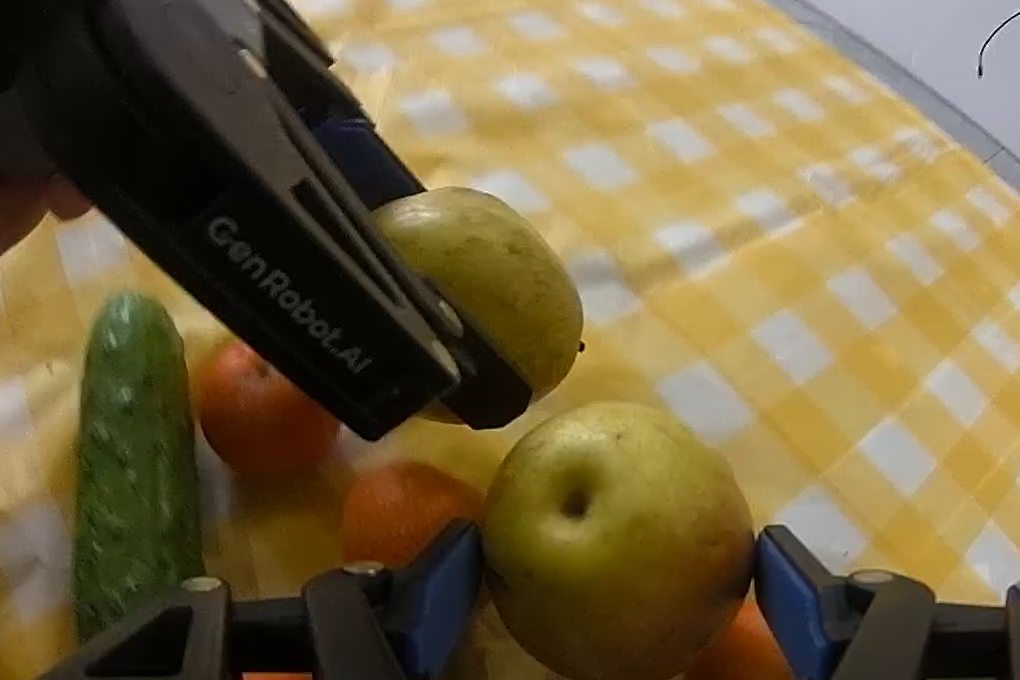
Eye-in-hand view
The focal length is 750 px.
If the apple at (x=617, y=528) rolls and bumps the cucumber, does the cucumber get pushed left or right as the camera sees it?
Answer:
Left.
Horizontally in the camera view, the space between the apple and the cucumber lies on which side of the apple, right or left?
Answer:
Left.
